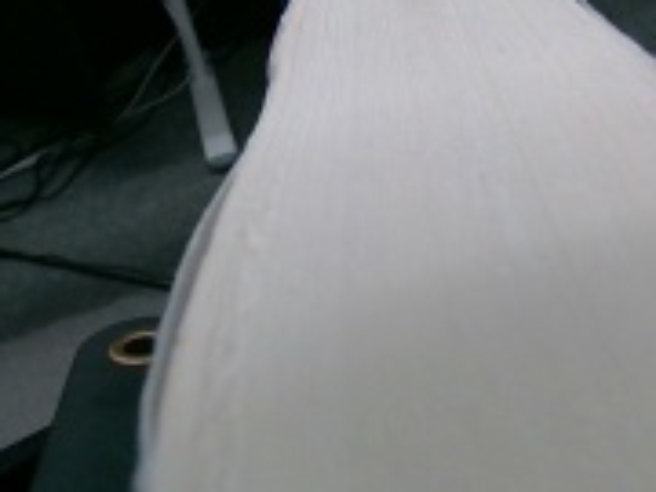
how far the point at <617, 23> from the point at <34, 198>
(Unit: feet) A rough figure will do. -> 5
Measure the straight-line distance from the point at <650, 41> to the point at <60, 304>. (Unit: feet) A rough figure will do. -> 5
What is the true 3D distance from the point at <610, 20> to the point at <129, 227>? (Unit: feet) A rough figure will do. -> 4
